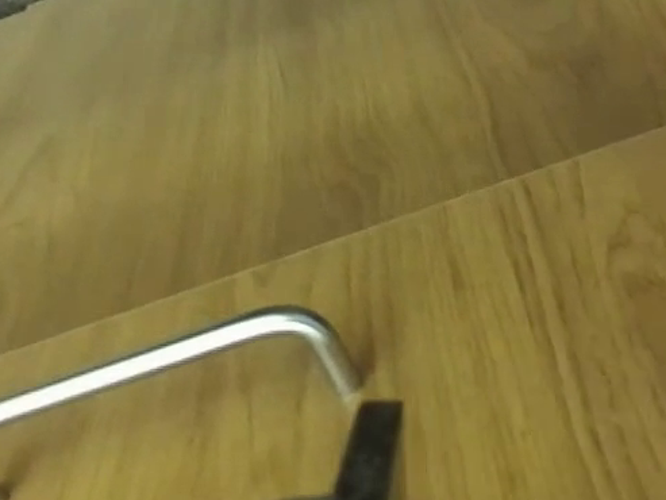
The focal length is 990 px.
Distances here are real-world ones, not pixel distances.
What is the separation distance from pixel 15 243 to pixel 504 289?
291mm

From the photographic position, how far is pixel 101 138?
0.535m

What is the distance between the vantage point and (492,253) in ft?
0.851

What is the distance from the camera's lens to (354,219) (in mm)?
369

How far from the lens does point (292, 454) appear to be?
9.08 inches

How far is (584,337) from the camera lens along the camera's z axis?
0.219 meters

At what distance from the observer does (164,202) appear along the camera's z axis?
17.62 inches

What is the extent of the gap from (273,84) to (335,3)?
88 mm

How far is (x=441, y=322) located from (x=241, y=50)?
13.89 inches

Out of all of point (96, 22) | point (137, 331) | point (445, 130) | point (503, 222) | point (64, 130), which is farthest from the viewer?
point (96, 22)

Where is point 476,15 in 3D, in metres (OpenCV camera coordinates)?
(0.070, -0.114, 0.483)

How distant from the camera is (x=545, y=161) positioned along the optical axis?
35.1 centimetres

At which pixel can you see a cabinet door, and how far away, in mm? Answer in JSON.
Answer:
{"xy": [308, 95], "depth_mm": 480}

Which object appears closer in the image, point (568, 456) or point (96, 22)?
point (568, 456)

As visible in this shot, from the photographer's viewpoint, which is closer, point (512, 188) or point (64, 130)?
point (512, 188)

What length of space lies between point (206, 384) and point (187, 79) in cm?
32.4

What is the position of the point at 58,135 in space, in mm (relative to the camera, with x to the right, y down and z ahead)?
(-144, -60, 563)

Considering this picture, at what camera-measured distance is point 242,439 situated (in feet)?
0.798
